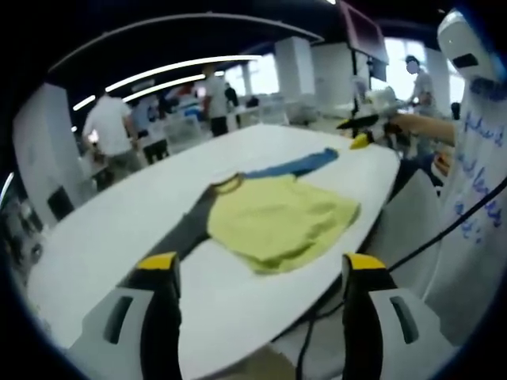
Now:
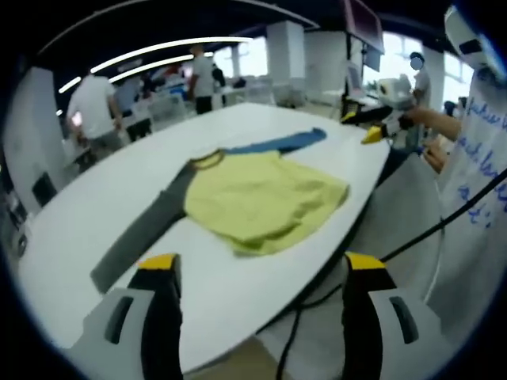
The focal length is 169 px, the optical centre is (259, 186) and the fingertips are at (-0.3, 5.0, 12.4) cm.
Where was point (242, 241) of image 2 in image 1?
[261, 260]
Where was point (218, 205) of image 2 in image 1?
[238, 228]
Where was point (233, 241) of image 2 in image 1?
[253, 261]
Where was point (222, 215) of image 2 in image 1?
[242, 237]
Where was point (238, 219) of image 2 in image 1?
[257, 240]
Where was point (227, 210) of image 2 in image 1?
[247, 233]
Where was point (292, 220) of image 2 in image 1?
[307, 240]
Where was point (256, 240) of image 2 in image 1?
[273, 259]
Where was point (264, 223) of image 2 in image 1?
[280, 244]
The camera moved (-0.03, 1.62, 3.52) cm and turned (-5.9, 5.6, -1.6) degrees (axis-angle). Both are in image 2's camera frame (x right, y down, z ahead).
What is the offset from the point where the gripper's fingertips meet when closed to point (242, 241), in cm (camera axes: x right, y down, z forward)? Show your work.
Same point in image 1: (261, 260)
Lens distortion: small
Corrected for the turn = (261, 260) rotated by (5.9, -5.6, 1.6) degrees = (243, 240)
Parallax in x = 243 − 242 = 1 px, too small to triangulate
Depth by eye ≈ 27.3 cm
Right of the camera ≈ -3.0 cm
Down from the camera ≈ 9.2 cm
Offset = (right, down, depth) − fingertips = (-3.0, 9.2, 27.3) − (-0.3, 5.0, 12.4) = (-2.7, 4.2, 14.9) cm
Is that point where the fingertips would close? no
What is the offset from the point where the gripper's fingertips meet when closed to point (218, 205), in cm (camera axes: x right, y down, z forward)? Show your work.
Same point in image 1: (238, 228)
Lens distortion: small
Corrected for the turn = (238, 228) rotated by (5.9, -5.6, 1.6) degrees = (221, 210)
Parallax in y = 210 − 205 = 5 px, too small to triangulate
Depth by eye ≈ 36.3 cm
Right of the camera ≈ -9.2 cm
Down from the camera ≈ 4.2 cm
Offset = (right, down, depth) − fingertips = (-9.2, 4.2, 36.3) − (-0.3, 5.0, 12.4) = (-8.9, -0.8, 23.9) cm
Is that point where the fingertips would close? no
